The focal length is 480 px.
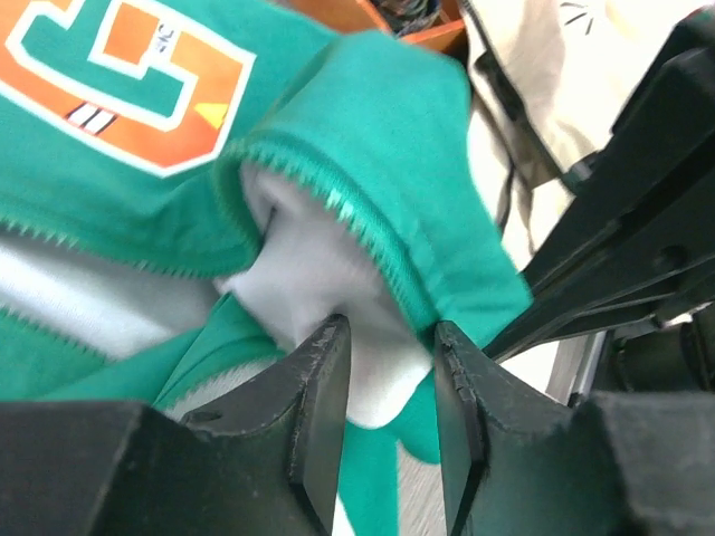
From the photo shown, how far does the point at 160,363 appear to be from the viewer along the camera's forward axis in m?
0.173

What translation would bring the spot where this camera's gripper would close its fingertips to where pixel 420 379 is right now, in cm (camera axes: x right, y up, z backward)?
(1.2, -2.0, -1.7)

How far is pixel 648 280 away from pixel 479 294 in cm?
5.3

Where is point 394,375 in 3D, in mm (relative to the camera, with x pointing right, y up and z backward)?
(13, -36, -160)

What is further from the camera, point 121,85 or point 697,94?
point 121,85

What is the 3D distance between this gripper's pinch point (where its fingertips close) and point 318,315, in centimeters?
2.5

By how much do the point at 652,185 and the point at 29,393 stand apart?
0.668 feet

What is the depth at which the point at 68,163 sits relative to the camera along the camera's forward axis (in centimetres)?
18.7

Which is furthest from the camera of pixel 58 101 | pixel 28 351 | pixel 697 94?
pixel 58 101

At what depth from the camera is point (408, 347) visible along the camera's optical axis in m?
0.154

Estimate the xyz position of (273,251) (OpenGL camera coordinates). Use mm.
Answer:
(-27, 5, -162)

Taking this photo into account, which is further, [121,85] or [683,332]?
[683,332]

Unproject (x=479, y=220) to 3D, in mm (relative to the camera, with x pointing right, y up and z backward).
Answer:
(36, 14, -139)

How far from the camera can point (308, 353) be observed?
0.109 metres

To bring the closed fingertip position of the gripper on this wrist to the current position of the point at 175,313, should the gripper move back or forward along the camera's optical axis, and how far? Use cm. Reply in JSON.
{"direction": "forward", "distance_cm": 3.9}

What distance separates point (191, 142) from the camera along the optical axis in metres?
0.210

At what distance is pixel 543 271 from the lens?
0.164 meters

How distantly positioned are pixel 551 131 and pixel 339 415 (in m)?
0.340

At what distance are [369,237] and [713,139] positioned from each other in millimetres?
101

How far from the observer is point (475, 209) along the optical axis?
0.137m

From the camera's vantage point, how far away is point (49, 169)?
182 mm

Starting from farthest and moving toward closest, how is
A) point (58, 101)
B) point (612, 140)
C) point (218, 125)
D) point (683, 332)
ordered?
point (683, 332), point (218, 125), point (58, 101), point (612, 140)

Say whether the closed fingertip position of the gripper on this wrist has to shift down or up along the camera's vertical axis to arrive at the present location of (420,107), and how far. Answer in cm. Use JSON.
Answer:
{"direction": "up", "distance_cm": 6.1}

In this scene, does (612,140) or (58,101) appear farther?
(58,101)

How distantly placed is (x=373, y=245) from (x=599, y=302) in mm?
87

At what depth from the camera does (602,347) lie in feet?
1.307

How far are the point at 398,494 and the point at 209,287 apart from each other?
0.143 m
